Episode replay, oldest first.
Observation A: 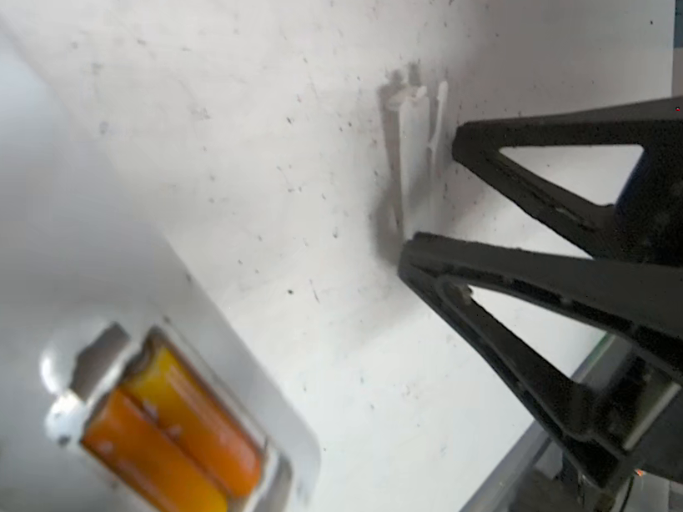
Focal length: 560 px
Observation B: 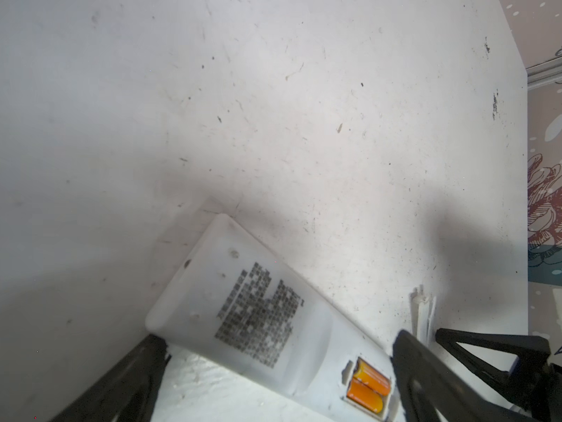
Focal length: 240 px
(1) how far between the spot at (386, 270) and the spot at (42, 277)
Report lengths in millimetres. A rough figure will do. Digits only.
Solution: 207
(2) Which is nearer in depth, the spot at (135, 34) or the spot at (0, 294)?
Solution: spot at (0, 294)
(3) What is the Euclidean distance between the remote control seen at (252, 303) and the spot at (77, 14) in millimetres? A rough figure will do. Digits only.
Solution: 120
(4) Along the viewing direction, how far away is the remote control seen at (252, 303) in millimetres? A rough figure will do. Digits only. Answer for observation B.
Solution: 101
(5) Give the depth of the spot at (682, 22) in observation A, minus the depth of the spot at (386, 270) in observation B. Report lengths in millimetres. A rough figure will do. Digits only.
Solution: 467
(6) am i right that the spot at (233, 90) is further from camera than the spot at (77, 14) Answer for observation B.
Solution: Yes
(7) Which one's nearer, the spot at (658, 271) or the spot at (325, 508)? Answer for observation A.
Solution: spot at (658, 271)
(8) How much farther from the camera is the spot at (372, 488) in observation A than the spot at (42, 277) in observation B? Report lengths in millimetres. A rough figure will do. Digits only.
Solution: 134
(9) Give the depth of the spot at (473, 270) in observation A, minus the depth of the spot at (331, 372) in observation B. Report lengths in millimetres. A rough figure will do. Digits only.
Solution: 42
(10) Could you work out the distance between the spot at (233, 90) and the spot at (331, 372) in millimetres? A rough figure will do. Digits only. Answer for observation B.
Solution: 147
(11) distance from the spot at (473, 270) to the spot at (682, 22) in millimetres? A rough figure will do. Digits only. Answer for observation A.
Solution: 642
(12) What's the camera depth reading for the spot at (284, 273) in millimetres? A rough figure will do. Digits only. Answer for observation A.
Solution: 155
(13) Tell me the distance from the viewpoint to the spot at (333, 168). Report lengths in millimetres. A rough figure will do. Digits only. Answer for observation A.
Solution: 167
